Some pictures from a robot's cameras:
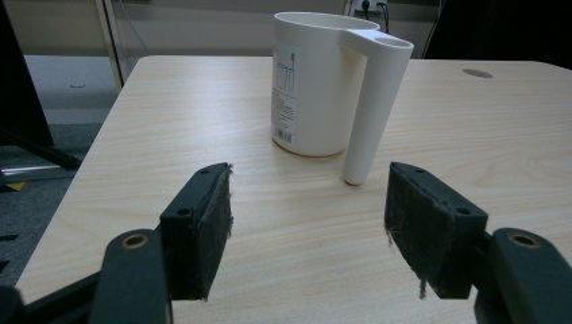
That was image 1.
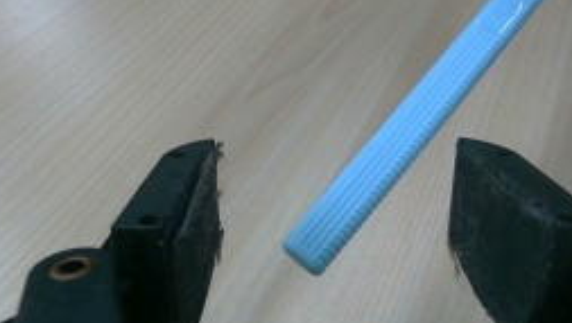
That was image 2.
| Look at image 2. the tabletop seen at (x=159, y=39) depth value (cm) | 34.3 |
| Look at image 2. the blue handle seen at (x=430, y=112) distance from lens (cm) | 13.5 |
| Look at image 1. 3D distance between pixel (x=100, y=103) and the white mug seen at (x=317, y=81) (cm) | 197.5 |
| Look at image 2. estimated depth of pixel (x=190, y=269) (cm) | 8.3 |
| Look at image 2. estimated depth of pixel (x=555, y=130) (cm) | 22.0 |
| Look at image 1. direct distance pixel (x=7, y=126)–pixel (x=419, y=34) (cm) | 193.4 |
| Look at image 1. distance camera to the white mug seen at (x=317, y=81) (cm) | 19.9 |
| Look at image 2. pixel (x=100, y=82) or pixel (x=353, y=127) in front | pixel (x=353, y=127) |
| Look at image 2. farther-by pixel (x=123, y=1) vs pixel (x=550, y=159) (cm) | 19.0 |
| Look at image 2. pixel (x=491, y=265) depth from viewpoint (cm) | 8.7 |
